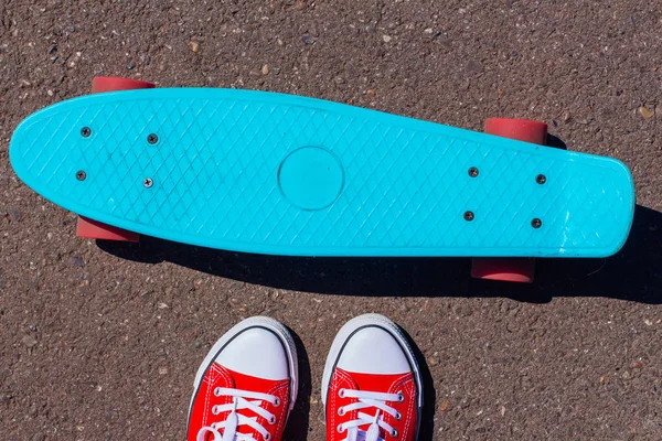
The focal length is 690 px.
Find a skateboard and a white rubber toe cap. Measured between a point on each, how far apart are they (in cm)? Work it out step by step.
Skateboard: at (315, 179), depth ≈ 61.6 cm
White rubber toe cap: at (256, 355), depth ≈ 68.1 cm
Difference across the image ≈ 18.1 cm
Depth difference = 68.1 − 61.6 = 6.5 cm
Total distance = √(difference across the image² + depth difference²) = √(18.1² + 6.5²) = 19.2 cm
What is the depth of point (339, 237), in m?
0.619
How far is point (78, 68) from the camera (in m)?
0.681
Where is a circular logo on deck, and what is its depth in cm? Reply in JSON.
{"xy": [311, 178], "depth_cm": 61.6}
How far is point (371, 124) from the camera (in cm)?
62.1
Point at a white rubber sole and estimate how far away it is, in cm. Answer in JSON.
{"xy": [243, 327], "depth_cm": 68.3}
